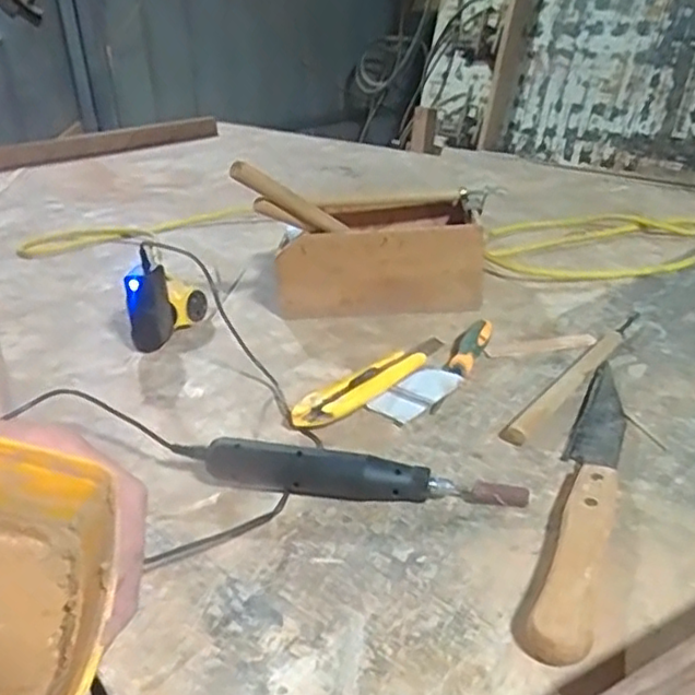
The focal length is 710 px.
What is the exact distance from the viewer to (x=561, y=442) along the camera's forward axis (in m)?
0.497

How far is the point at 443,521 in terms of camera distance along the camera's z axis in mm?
422

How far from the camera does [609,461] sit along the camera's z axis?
1.499 feet

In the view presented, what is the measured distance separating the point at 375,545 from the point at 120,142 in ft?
5.529

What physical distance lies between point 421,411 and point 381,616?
0.193m

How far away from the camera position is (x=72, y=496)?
0.947 ft

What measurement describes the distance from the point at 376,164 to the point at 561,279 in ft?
2.421

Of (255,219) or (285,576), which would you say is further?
(255,219)

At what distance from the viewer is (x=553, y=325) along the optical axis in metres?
0.669

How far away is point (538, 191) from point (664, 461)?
0.779 meters

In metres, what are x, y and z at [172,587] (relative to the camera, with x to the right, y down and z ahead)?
(-0.096, 0.131, 0.386)

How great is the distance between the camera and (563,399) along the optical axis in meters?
0.532

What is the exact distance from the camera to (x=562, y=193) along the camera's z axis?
1.103 metres

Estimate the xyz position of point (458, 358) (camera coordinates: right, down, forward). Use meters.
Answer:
(0.091, 0.009, 0.581)

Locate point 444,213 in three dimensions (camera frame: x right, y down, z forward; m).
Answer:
(0.112, -0.155, 0.819)

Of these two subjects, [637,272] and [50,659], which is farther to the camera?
[637,272]

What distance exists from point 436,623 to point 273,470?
0.477 feet

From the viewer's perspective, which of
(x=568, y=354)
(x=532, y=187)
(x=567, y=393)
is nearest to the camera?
(x=567, y=393)

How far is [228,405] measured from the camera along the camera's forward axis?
1.856ft

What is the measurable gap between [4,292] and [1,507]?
670mm

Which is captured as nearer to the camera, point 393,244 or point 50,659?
point 50,659

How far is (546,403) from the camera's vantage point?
52.1cm

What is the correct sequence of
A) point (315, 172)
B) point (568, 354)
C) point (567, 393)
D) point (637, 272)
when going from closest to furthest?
point (567, 393) < point (568, 354) < point (637, 272) < point (315, 172)
